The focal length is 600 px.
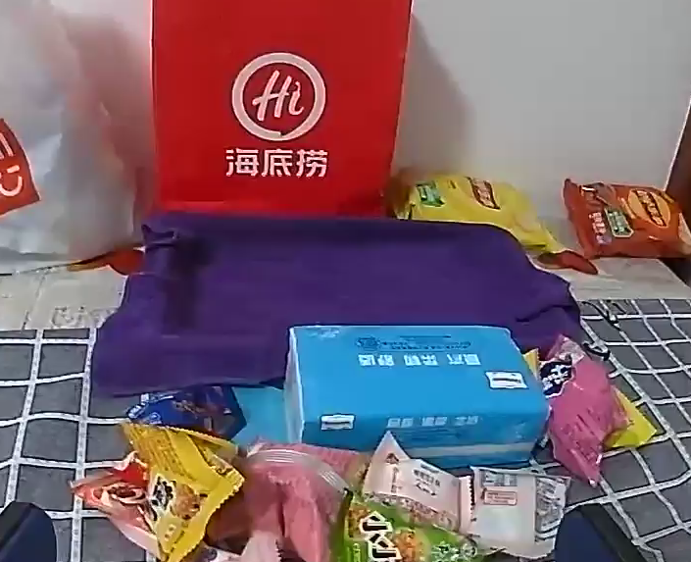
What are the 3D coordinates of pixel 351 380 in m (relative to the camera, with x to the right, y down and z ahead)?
(0.004, 0.058, 0.349)

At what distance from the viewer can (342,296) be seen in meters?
0.526

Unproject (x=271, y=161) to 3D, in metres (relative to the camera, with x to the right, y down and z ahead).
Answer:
(-0.068, -0.113, 0.557)

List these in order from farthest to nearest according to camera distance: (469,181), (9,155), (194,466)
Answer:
(469,181)
(9,155)
(194,466)

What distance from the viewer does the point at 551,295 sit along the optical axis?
501 millimetres

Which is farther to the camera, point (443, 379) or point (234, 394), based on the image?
point (234, 394)

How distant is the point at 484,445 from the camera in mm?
360

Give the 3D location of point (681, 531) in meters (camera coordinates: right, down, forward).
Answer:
(0.228, 0.160, 0.332)

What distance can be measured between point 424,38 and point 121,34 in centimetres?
32.0

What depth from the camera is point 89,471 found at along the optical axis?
33.2 cm

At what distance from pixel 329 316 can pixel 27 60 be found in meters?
0.329

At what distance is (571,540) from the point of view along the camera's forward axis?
9.4 cm

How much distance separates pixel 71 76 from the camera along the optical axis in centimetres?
46.2

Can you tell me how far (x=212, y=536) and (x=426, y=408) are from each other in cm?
14.0

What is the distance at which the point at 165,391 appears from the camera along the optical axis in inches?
15.66

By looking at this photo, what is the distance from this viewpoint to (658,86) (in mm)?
696

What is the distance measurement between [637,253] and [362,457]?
1.752 ft

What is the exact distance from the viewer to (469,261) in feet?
1.935

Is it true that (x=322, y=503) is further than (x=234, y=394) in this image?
No

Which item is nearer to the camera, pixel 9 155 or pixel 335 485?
pixel 335 485

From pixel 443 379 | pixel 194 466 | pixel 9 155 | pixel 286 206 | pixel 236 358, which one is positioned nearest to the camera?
pixel 194 466

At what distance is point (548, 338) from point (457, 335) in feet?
0.299

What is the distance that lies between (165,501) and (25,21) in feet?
1.249
